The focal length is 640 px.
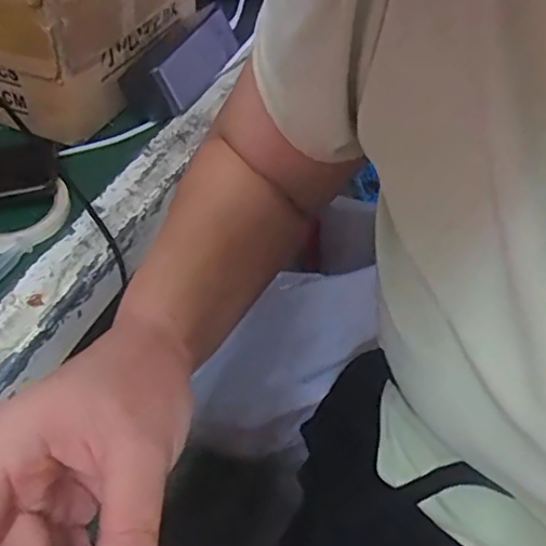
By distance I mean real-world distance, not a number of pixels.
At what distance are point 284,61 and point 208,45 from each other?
1.096ft

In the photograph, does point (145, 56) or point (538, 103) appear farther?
point (145, 56)

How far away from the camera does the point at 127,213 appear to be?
486 millimetres

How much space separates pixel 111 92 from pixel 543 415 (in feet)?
1.54

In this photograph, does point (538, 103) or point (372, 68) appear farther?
point (372, 68)

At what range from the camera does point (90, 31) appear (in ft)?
1.66

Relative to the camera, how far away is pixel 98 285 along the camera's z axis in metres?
0.46

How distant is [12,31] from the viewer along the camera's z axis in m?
0.49

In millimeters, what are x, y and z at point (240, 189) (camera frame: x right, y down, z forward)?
(-20, -50, 383)

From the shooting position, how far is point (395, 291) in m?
0.31

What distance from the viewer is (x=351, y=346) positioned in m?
0.76

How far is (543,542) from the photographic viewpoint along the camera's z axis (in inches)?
14.00

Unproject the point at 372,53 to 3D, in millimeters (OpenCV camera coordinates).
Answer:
(39, -88, 260)

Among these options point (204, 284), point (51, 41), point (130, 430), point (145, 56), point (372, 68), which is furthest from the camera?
point (145, 56)

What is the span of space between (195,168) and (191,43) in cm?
22.4

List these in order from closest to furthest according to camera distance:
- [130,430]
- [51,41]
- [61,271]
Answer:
[130,430]
[61,271]
[51,41]

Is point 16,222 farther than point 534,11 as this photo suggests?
Yes

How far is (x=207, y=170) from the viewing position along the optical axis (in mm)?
407

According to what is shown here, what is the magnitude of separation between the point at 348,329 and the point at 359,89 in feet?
1.70

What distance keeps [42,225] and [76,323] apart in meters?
0.09

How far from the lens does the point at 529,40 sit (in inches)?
8.42

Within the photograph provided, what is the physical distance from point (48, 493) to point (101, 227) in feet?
0.91

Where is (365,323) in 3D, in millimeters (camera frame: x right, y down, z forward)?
(106, 58, 762)
